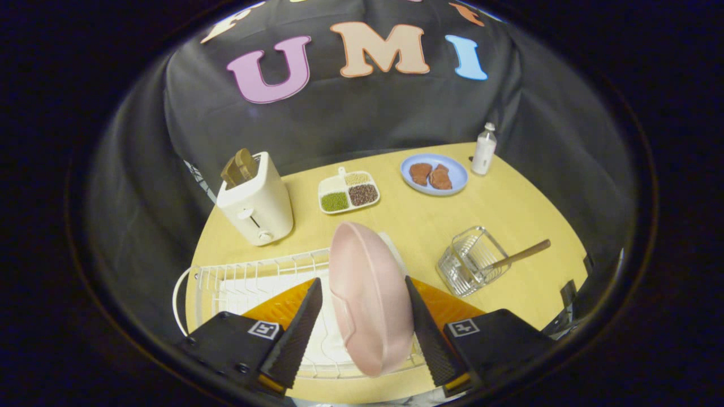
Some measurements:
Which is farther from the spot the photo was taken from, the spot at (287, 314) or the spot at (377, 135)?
spot at (377, 135)

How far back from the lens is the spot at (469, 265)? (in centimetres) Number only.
32.3

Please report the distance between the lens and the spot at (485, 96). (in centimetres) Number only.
59.7

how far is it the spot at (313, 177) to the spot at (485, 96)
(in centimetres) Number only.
93.7

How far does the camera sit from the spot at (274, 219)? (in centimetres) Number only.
36.2

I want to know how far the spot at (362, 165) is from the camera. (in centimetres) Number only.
64.1

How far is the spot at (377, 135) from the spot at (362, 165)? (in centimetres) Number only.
21.5

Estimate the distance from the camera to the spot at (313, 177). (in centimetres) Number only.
61.6

